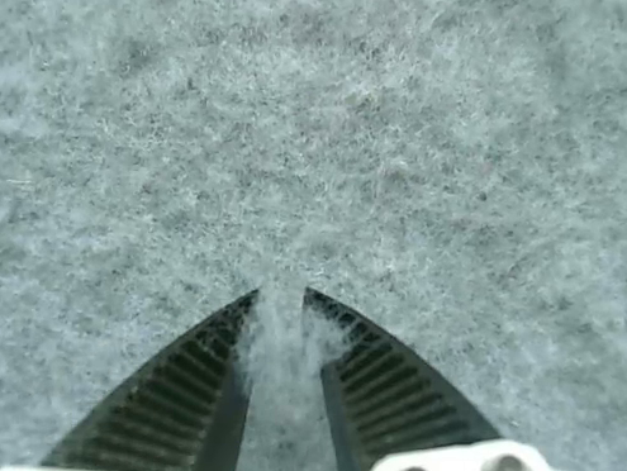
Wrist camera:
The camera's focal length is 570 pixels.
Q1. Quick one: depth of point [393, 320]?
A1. Approximately 13.5 cm

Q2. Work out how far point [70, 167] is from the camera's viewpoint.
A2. Approximately 13.8 cm

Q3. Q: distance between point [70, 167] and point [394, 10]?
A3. Approximately 8.8 cm

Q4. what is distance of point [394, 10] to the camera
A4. Approximately 14.1 cm

